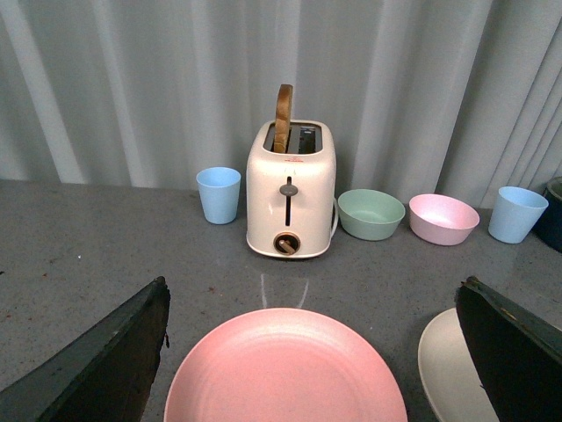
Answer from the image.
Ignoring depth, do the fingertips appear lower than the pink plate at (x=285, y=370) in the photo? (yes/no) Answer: no
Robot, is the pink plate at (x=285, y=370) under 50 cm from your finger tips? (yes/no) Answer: yes
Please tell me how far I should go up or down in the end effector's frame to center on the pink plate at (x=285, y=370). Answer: down by 28.4 cm
